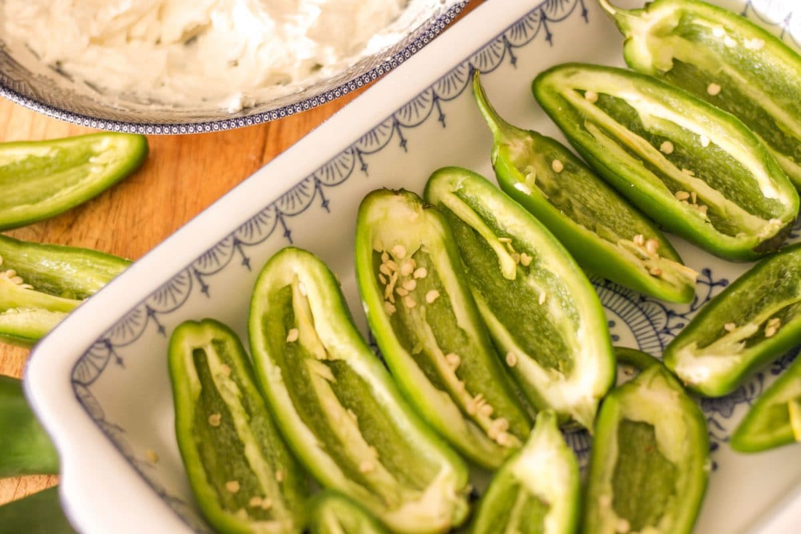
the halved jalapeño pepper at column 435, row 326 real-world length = 69mm.
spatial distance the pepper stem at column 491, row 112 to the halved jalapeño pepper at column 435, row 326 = 55mm.
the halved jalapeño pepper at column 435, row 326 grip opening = 24mm.
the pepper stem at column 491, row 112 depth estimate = 282mm.
